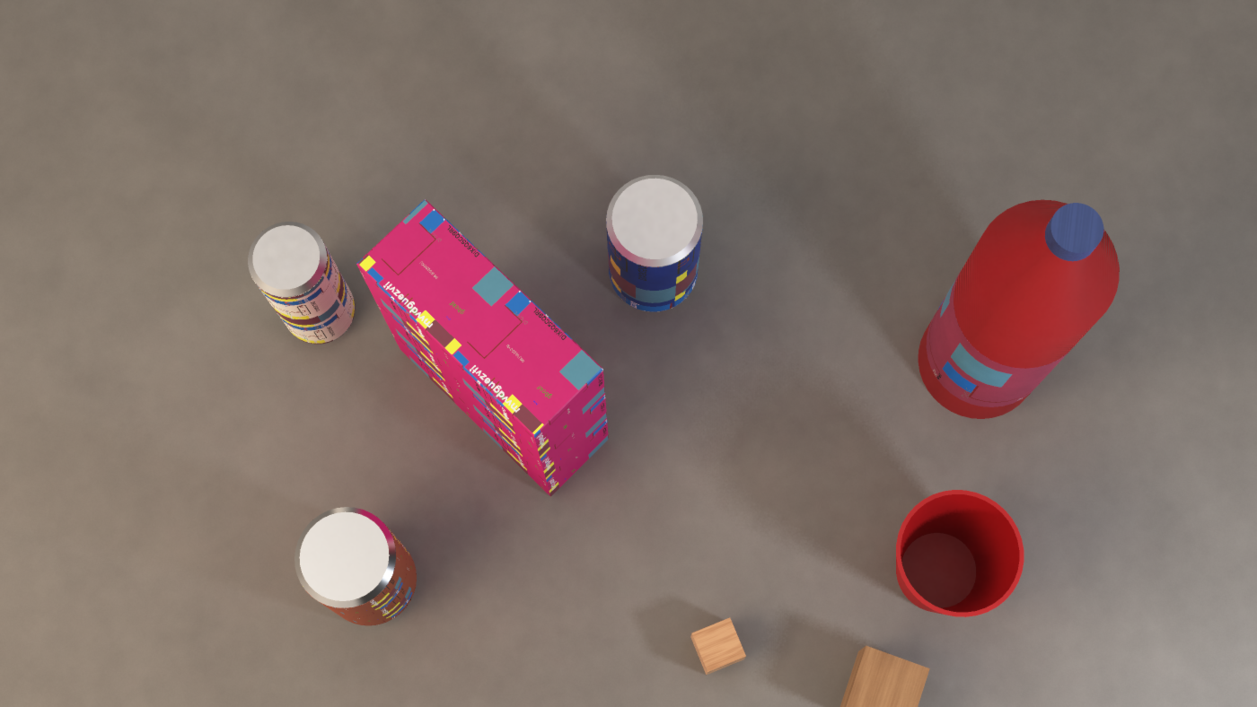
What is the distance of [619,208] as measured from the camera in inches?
48.62

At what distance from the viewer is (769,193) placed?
4.481 ft

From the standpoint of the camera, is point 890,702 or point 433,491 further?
point 433,491

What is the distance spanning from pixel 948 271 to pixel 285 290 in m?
0.487

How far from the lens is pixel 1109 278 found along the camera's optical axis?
3.570 ft

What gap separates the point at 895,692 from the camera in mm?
1230

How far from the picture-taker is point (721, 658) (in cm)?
125.3

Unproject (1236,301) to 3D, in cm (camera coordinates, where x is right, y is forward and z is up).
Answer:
(44.9, 134.3, 3.9)

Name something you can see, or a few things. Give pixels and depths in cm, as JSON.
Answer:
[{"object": "can", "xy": [302, 282], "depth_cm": 121.1}, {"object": "bottle", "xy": [1018, 307], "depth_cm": 108.7}]

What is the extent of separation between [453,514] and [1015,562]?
39.6 cm

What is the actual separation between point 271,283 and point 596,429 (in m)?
0.240

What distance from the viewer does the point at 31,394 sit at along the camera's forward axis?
133.1 centimetres

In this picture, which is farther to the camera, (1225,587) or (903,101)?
(903,101)

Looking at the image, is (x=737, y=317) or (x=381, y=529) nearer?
(x=381, y=529)

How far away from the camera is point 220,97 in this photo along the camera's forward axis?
1387 mm

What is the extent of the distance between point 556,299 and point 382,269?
24.2 centimetres

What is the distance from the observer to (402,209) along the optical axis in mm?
1364

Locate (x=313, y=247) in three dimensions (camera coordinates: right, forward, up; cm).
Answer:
(-21.1, 121.7, 7.1)
